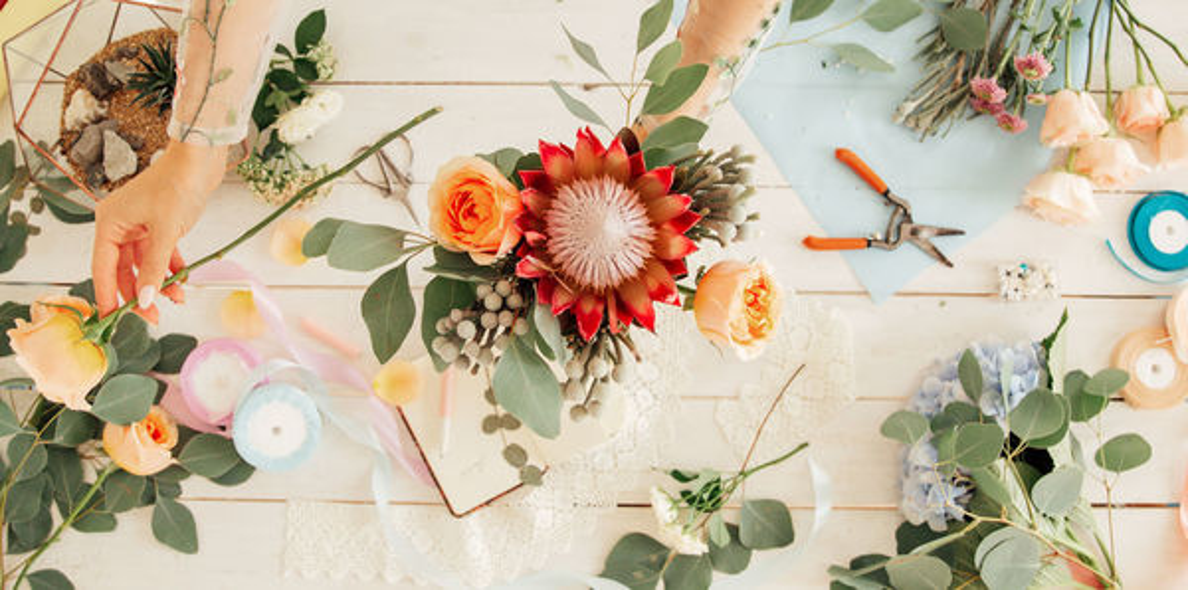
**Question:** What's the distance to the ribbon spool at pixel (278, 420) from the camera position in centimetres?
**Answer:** Depth: 112.3 cm.

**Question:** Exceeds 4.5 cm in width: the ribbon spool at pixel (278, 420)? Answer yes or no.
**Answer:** yes

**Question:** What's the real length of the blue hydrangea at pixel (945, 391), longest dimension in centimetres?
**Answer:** I'd put the blue hydrangea at pixel (945, 391) at 20.7 cm.

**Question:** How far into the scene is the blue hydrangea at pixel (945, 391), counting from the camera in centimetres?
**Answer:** Somewhere near 113.9 cm.

